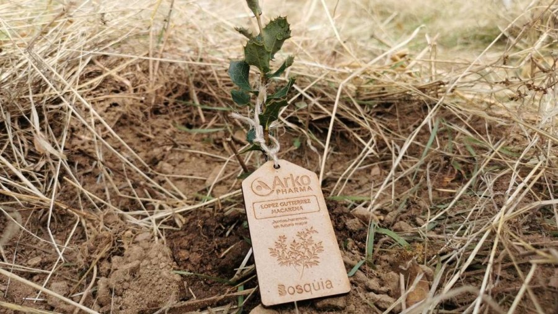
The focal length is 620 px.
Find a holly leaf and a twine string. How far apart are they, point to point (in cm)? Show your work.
Holly leaf: pixel (276, 35), depth ≈ 38.4 cm
Twine string: pixel (260, 128), depth ≈ 39.7 cm
Gap in the image plane ≈ 5.8 cm
Depth gap = 39.7 − 38.4 = 1.3 cm
Total distance = √(gap in the image plane² + depth gap²) = √(5.8² + 1.3²) = 5.9 cm
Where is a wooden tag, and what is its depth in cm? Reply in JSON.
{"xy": [292, 235], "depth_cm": 37.8}
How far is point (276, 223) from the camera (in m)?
0.381
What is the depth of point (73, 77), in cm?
49.1
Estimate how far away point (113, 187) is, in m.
0.460
